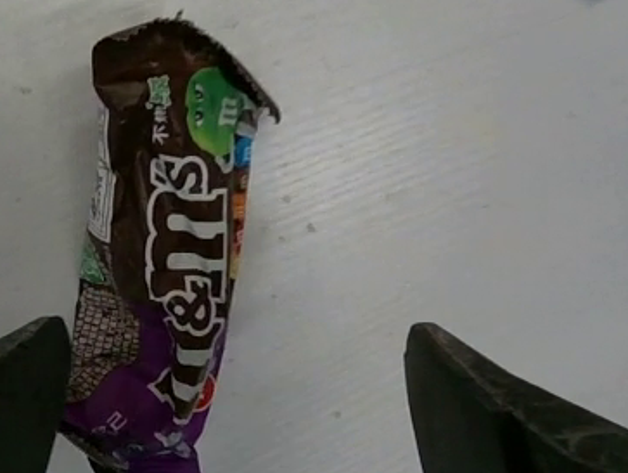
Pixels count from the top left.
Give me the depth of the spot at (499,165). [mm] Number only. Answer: 226
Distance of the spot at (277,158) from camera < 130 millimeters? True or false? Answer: false
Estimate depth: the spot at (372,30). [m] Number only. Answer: 0.200
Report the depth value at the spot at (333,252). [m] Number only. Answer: 0.213
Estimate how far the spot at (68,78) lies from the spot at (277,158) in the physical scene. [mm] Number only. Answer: 62
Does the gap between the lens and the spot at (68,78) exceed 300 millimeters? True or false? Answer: false
